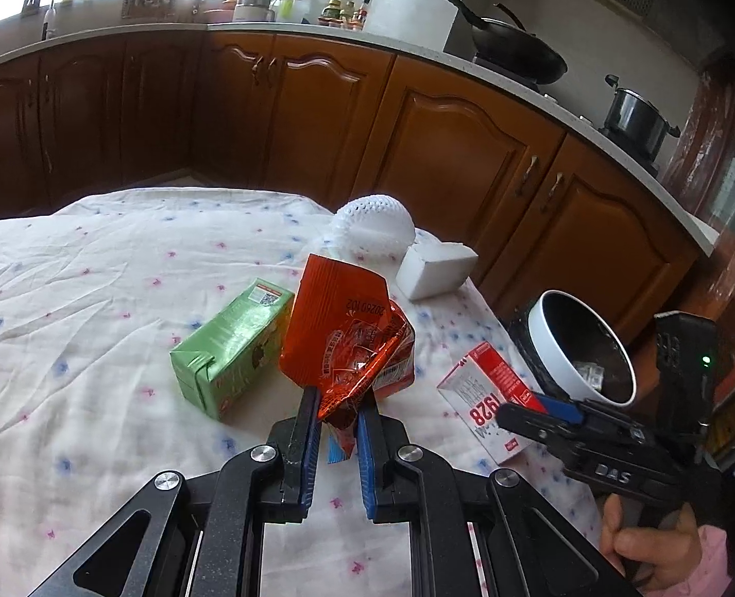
Quick sanity check: the spot at (490, 362) more than 32cm out from the camera? Answer: No
Along the camera's depth axis, how much farther is the spot at (161, 451) than the spot at (296, 453) (centimeters)? No need to be exact. Just the number. Answer: 6
Say how far the spot at (119, 470) is from the spot at (161, 451). Answer in centimeters. No need to be exact. Just the number. Answer: 3
For this image, determine the depth of the spot at (119, 470). Answer in centimeters. No need to be exact. Just the number. Answer: 12
